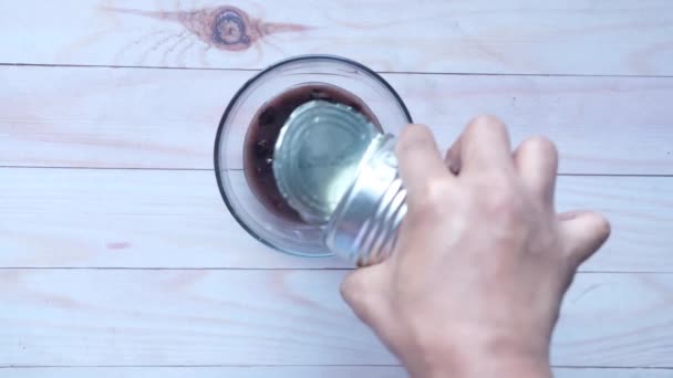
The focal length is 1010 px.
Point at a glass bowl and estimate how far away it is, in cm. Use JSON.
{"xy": [248, 113], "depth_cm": 84.6}
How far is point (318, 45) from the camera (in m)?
0.865
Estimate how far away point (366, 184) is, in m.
0.690
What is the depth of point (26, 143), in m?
0.861
